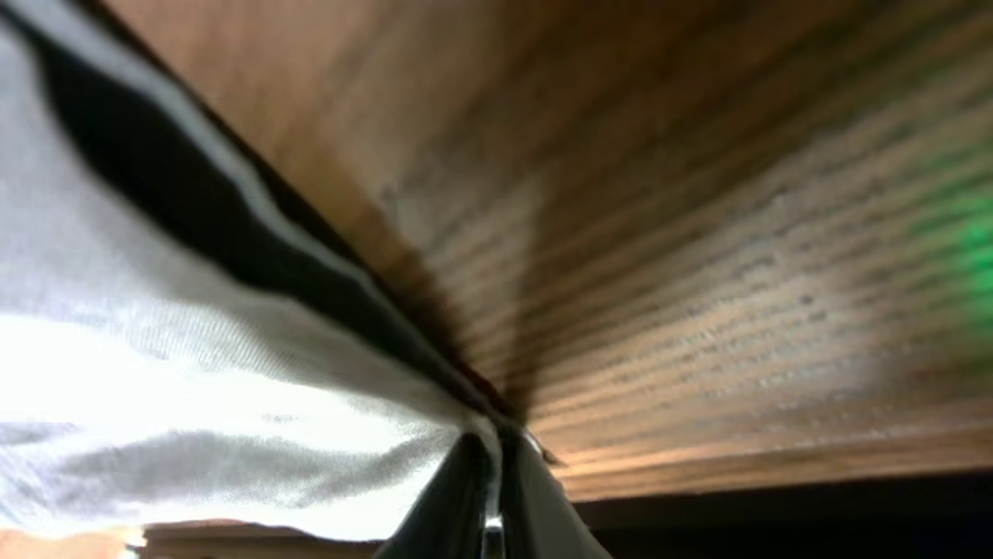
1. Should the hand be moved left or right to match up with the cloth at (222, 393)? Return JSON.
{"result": "left"}
